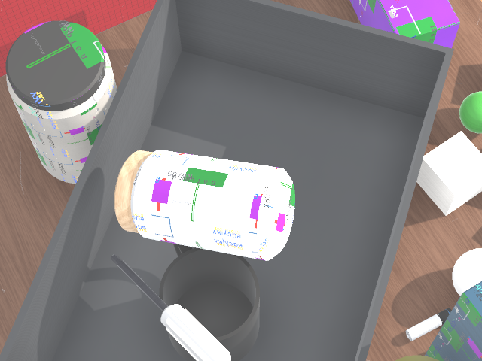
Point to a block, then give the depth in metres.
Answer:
[452,173], 0.871 metres

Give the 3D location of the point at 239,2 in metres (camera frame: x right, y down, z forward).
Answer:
(-0.001, -0.158, 0.871)

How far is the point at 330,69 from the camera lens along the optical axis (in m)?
0.92

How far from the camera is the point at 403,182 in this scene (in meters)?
0.92

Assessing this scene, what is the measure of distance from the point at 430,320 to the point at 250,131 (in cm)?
24.6

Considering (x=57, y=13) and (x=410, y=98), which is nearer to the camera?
(x=410, y=98)

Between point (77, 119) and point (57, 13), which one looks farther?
point (57, 13)

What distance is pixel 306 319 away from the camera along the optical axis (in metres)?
0.86

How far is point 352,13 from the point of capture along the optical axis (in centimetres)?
99.9

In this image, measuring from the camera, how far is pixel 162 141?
0.94 meters

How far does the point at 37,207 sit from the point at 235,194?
0.25 metres

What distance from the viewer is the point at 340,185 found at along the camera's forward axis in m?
0.92

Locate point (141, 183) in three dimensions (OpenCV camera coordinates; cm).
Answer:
(-7.8, 0.3, 76.8)

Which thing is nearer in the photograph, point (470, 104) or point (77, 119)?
point (77, 119)

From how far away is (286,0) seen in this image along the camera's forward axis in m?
1.01

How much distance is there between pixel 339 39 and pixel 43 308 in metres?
0.35

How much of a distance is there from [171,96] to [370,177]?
0.21 m

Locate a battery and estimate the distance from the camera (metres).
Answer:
(428, 325), 0.849 metres

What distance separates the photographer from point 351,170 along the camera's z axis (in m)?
0.92
